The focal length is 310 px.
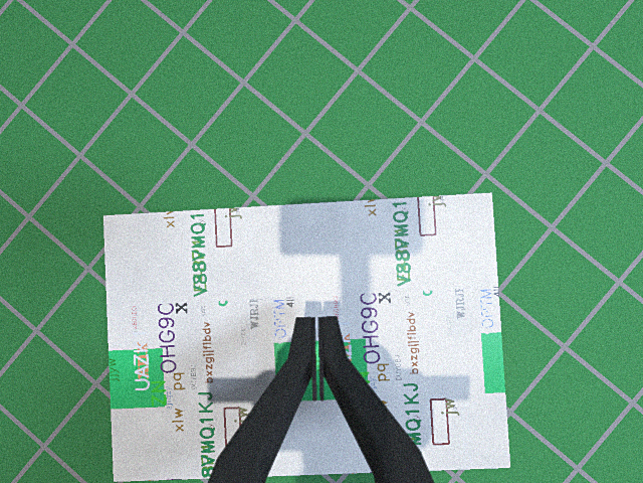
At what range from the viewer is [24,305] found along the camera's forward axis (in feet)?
0.592

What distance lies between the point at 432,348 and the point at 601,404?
105 mm

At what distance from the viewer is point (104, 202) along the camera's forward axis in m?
0.180

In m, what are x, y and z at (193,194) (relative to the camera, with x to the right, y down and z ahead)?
(-0.074, -0.027, 0.179)

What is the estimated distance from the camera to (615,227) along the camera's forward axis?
0.172 meters

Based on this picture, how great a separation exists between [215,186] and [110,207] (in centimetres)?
6.3

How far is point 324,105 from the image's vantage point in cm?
17.8

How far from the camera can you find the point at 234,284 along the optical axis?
6.28 inches

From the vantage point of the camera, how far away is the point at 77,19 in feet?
0.602

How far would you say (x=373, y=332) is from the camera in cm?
15.7

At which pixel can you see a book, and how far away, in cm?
(242, 305), 15.9 cm

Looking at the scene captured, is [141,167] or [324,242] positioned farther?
[141,167]

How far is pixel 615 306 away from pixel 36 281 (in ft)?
1.076

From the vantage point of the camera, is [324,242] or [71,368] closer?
[324,242]

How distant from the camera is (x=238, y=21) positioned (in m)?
0.181

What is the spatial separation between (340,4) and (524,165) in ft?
0.459

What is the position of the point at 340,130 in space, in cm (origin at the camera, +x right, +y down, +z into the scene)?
(1.1, -6.3, 17.8)
